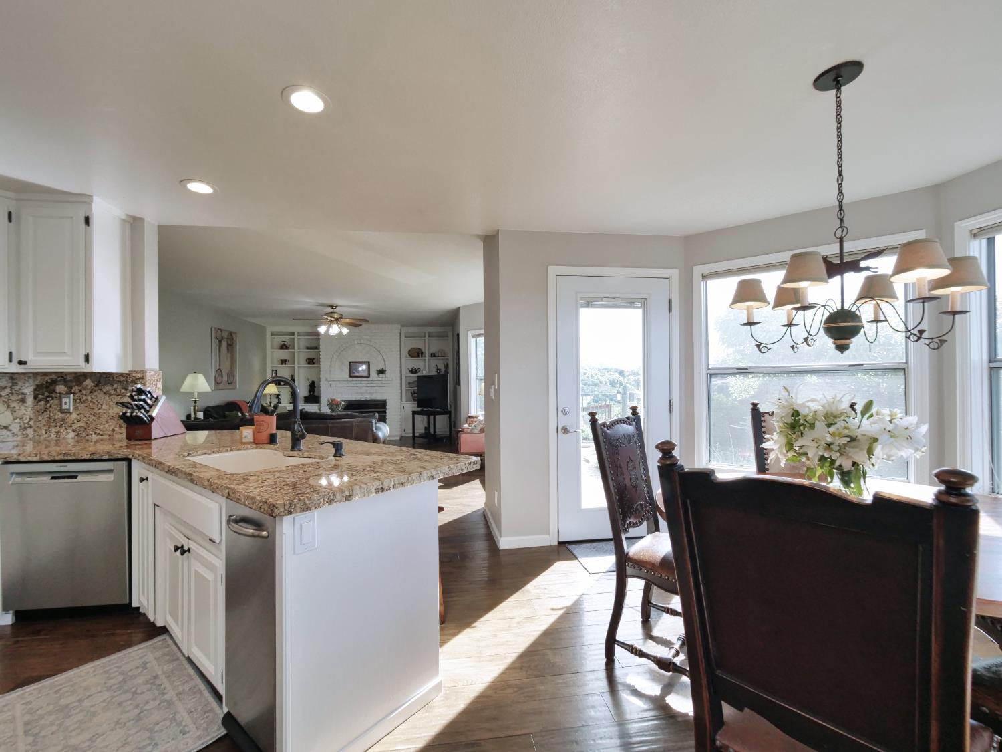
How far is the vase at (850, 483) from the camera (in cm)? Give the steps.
Edges: (858, 465), (859, 497)
Actual size ≈ 13.5 cm
Size in the image = √((859 − 858)² + (497 − 465)²) = 32 px
Focal length ≈ 400 px
Distance = focal length × actual size ÷ size in the image = 400 × 13.5 ÷ 32 = 168.8 cm
